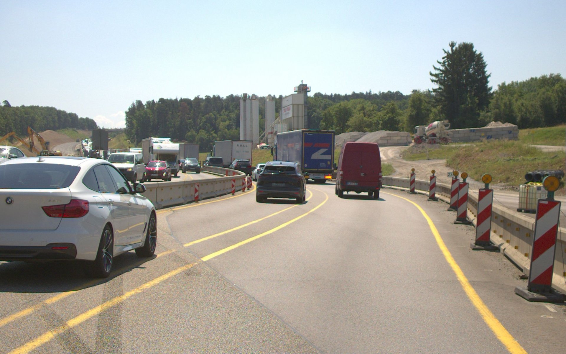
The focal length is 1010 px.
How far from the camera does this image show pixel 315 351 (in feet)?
26.7

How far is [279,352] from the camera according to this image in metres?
8.00

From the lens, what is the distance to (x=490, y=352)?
8325 mm

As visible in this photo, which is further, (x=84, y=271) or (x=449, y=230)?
(x=449, y=230)

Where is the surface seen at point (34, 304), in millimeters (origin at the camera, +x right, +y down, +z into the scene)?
(-2525, 1334, 10331)

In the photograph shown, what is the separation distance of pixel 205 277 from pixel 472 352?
513cm

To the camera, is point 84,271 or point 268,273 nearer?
point 84,271

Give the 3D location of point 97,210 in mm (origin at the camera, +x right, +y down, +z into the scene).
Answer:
(-2151, 432, 11839)

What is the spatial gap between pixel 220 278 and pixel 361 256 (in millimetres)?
4453

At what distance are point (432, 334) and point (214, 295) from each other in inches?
115

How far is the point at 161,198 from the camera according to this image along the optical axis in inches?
1184

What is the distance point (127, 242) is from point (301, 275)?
2.40 meters

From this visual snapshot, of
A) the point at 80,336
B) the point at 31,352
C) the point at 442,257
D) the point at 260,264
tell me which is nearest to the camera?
the point at 31,352

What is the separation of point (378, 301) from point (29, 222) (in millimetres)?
3907

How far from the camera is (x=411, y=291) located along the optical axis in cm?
1232

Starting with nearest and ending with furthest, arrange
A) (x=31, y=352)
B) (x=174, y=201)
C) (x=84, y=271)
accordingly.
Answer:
(x=31, y=352)
(x=84, y=271)
(x=174, y=201)

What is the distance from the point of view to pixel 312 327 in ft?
30.0

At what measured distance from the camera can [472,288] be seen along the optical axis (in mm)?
13077

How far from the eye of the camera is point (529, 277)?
1453cm

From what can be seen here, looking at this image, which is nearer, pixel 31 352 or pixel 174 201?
pixel 31 352

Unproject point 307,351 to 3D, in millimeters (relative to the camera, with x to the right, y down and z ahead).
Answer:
(208, 1410, 8061)

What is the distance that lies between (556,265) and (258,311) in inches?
163

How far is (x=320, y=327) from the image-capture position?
9.40 m
